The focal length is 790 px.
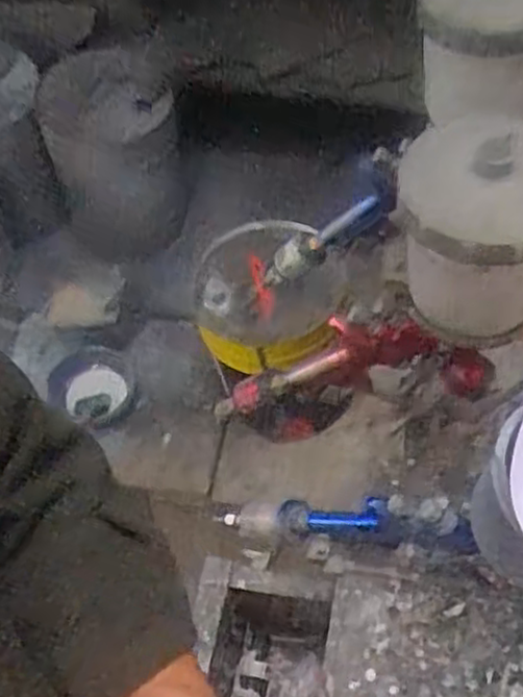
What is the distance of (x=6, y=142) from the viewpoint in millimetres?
1671

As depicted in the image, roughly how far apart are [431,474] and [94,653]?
37.2cm

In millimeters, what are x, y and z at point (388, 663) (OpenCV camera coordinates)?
(96, 241, 577)

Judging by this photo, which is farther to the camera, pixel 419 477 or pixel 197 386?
pixel 197 386

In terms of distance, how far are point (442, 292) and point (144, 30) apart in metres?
1.23

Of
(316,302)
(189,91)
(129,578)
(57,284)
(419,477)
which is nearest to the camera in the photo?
(129,578)

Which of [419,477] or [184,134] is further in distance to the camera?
[184,134]

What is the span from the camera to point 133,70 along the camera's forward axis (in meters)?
1.55

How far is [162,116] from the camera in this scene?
1.57 m

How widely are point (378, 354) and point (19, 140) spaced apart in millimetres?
1277

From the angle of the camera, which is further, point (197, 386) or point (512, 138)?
point (197, 386)

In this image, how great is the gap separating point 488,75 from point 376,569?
1.240 ft

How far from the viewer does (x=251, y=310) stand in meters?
1.36

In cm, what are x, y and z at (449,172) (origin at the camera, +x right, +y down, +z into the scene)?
(9.9, -9.2, 41.9)

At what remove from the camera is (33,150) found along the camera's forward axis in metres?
1.69

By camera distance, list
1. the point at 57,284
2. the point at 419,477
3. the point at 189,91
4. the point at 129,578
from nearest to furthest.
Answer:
1. the point at 129,578
2. the point at 419,477
3. the point at 189,91
4. the point at 57,284

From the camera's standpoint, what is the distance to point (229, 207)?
162.8 cm

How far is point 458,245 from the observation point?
1.378 ft

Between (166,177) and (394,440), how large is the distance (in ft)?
3.63

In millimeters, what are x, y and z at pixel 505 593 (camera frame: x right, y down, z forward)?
(188, 188, 577)

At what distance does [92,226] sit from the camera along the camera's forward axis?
174.7 centimetres

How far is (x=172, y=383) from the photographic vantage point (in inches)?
65.36

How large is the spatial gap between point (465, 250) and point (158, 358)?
128.5 cm
